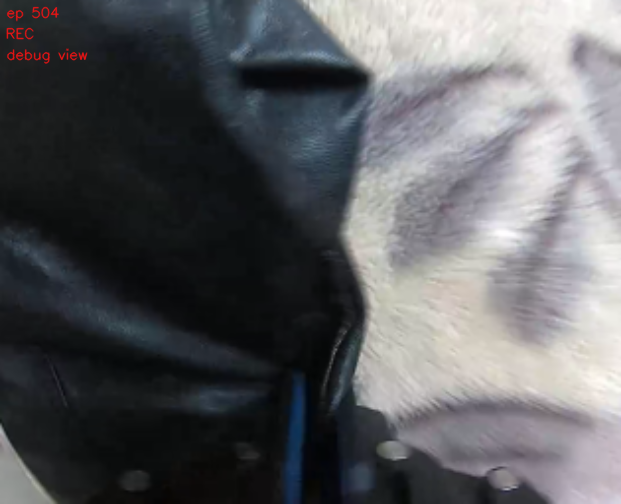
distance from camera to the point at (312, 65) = 10.5 centimetres
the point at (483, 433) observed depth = 10.6 centimetres
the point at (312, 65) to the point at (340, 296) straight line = 7.5 centimetres
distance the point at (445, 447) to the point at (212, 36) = 16.5 centimetres
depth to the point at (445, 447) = 11.0 centimetres
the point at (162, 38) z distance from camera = 10.3 centimetres
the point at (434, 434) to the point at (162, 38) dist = 16.9 centimetres
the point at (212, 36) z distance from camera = 10.4 centimetres
